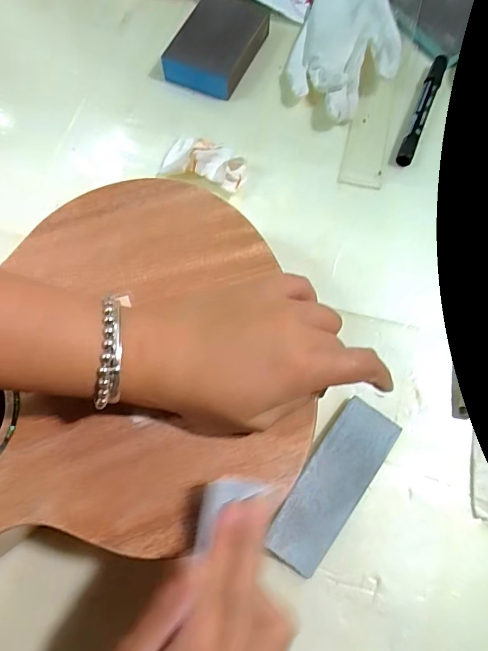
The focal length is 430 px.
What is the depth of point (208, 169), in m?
0.355
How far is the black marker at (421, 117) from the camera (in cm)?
39.3
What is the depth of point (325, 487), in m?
0.294
